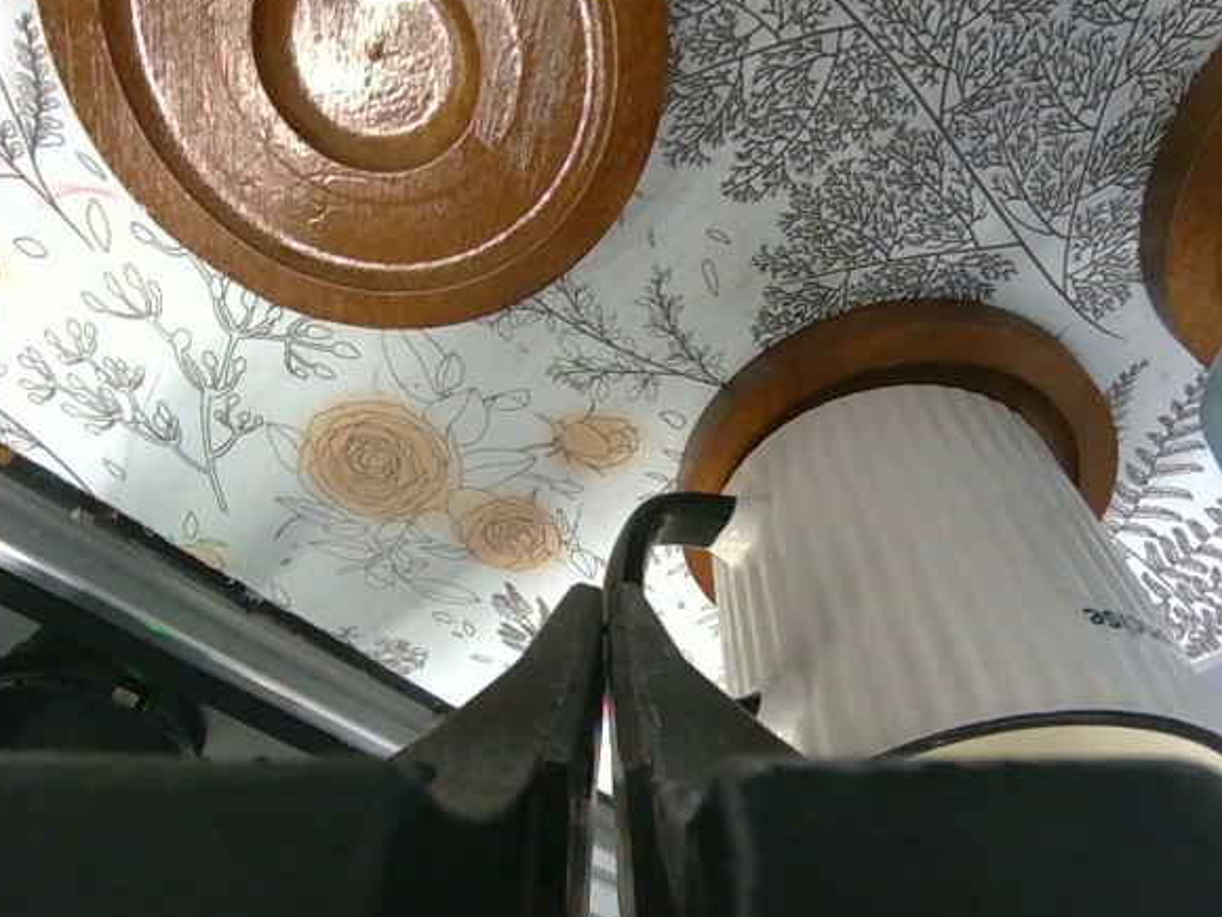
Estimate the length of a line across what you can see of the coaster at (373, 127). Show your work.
Actual size: about 10.4 cm
Opposite edges: (100, 147), (649, 147)
Size in the image = 649 - 100 = 549 px
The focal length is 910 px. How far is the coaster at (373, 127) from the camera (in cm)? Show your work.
Depth = focal length * actual size / size in the image = 910 * 10.4 / 549 = 17.2 cm
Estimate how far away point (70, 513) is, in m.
0.268
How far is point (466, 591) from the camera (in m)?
0.266
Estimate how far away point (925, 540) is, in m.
0.165
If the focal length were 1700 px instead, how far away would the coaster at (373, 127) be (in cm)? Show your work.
Depth = focal length * actual size / size in the image = 1700 * 10.4 / 549 = 32.2 cm
